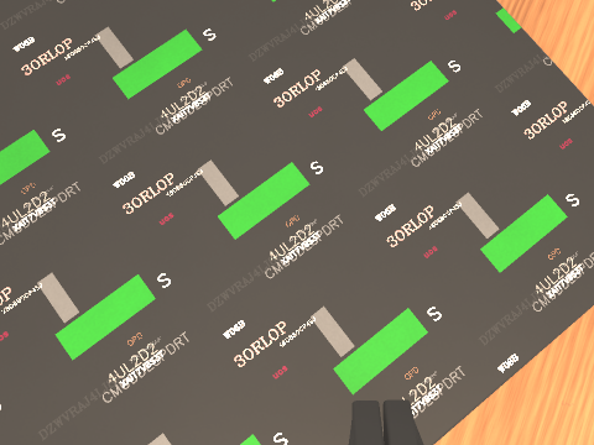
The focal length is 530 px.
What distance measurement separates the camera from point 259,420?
14.9 centimetres

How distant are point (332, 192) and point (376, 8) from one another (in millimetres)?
65

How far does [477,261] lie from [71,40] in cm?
14.5

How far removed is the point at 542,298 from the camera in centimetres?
15.3

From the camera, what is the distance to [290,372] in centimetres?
15.2

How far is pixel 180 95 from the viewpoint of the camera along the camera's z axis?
170 millimetres

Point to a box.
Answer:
(260, 216)

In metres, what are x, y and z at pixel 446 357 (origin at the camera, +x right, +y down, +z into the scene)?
(0.043, 0.039, 0.151)

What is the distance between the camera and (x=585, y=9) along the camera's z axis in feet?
0.643

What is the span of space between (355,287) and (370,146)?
0.044m

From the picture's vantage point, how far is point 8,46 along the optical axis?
0.174 metres

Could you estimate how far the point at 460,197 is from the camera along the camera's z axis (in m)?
0.160

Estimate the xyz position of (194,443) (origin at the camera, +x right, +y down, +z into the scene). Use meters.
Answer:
(-0.028, 0.061, 0.149)

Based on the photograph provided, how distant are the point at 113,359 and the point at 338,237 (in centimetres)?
7.3

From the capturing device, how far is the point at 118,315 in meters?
0.156
